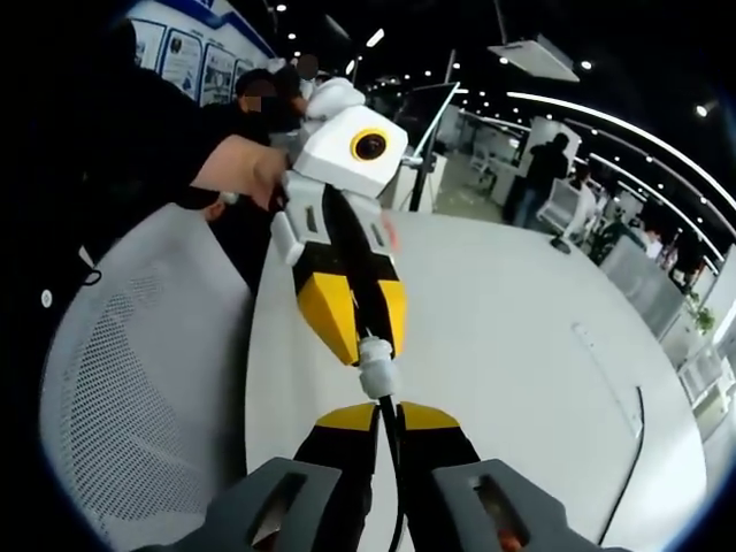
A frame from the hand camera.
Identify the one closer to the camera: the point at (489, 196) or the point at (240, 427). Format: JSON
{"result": "point at (240, 427)"}
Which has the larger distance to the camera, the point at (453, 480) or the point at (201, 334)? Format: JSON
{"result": "point at (201, 334)"}
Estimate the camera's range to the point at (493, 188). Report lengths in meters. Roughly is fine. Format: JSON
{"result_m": 3.7}
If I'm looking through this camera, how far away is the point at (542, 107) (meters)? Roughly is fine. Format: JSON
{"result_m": 3.3}
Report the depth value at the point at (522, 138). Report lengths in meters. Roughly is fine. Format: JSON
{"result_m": 3.9}
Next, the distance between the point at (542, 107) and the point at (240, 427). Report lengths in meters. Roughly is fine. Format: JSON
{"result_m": 6.4}
